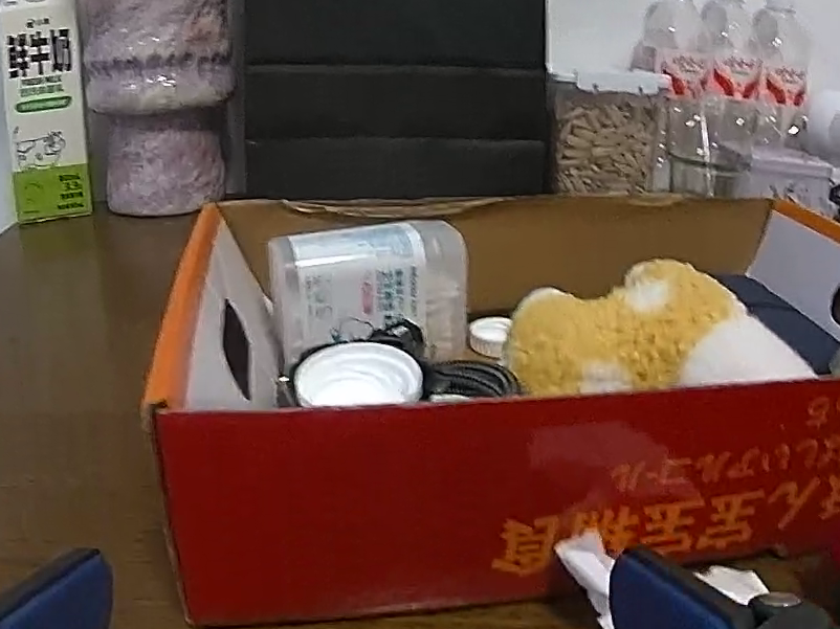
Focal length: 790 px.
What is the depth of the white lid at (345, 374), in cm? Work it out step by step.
Real size ≈ 4.4 cm
Edges: (293, 374), (422, 374)
Apparent size = 422 - 293 = 129 px
Depth = focal length * real size / apparent size = 790 * 4.4 / 129 = 26.9 cm
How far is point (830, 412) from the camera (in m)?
0.20
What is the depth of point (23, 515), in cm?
26.9
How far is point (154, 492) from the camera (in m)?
0.28
